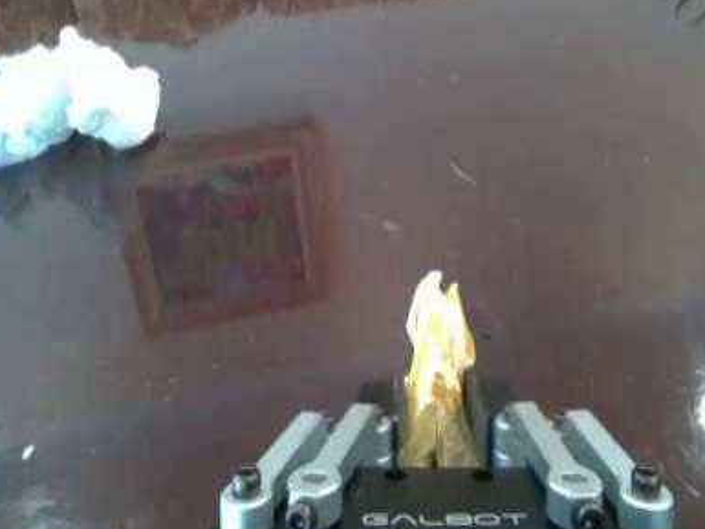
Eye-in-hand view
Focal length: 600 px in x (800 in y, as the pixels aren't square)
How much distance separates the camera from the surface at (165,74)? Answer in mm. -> 456
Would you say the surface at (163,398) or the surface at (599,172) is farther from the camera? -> surface at (599,172)
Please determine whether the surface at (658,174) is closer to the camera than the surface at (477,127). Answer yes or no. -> yes
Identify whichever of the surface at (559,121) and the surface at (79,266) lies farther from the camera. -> surface at (559,121)
